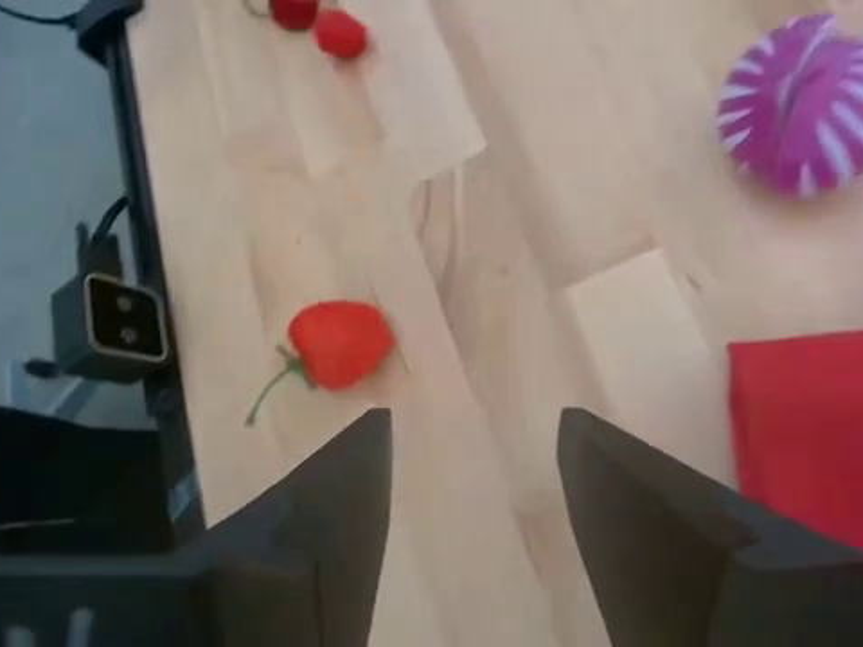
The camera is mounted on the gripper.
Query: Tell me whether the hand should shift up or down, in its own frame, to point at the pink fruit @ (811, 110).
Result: up
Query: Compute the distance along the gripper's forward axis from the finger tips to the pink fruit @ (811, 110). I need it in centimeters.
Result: 10.0 centimeters
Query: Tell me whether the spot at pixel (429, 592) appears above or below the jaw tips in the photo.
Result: below
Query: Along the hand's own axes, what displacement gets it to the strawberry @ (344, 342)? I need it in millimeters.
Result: 47 millimeters left, 37 millimeters down, 135 millimeters forward
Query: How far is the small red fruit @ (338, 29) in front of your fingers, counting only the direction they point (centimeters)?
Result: 24.6 centimeters
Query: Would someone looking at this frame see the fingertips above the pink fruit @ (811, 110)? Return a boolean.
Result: false
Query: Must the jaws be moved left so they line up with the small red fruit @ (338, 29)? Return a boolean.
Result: true
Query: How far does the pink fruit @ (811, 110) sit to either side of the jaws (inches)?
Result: 4.4 inches right
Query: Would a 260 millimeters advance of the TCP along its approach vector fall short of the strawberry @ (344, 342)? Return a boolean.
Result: false
